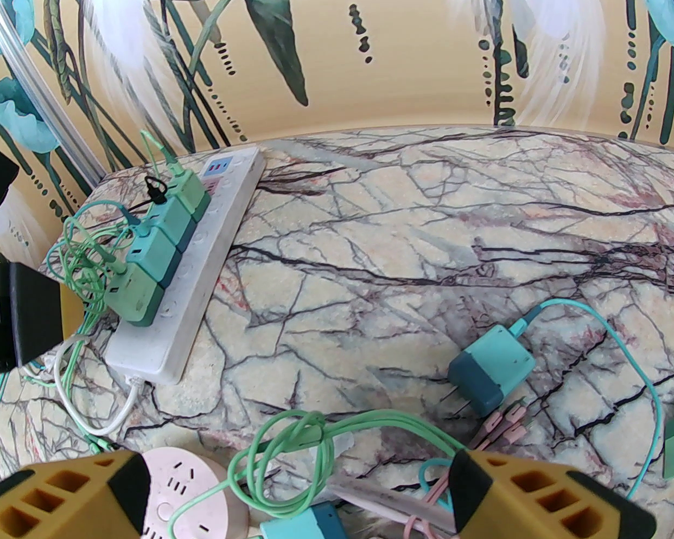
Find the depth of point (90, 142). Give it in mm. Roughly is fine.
~596 mm

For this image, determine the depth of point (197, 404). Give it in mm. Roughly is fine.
~261 mm

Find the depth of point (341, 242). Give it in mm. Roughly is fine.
~331 mm

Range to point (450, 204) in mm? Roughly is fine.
~328 mm

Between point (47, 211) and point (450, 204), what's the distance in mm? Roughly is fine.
~738 mm

